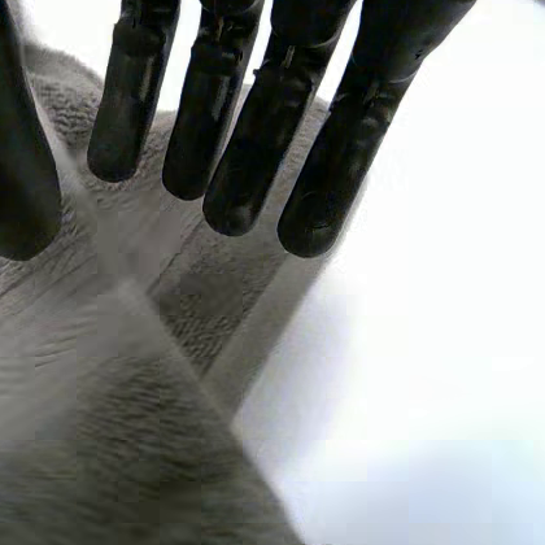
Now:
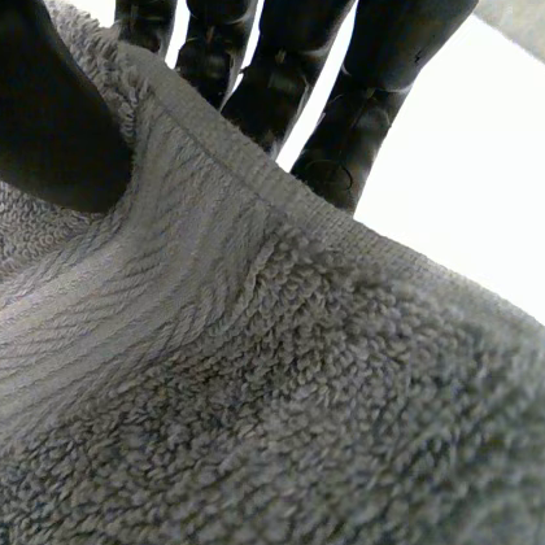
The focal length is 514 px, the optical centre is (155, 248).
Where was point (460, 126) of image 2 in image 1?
[481, 82]
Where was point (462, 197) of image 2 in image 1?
[489, 154]
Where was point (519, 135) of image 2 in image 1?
out of view
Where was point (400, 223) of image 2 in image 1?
[425, 183]
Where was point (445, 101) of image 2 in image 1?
[465, 58]
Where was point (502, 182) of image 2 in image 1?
[530, 136]
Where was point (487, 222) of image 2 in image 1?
[516, 178]
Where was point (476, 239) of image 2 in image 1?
[506, 196]
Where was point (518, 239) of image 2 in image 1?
out of view
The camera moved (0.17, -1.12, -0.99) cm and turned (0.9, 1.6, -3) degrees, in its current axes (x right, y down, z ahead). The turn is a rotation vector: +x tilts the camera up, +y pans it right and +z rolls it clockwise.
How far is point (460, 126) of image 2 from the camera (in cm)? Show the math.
Match in image 1: (481, 82)
Lens distortion: too large to triangulate
Depth by eye: about 44.4 cm
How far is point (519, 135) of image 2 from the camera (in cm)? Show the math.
Match in image 1: out of view, so can't triangulate
Depth by eye: about 46.1 cm
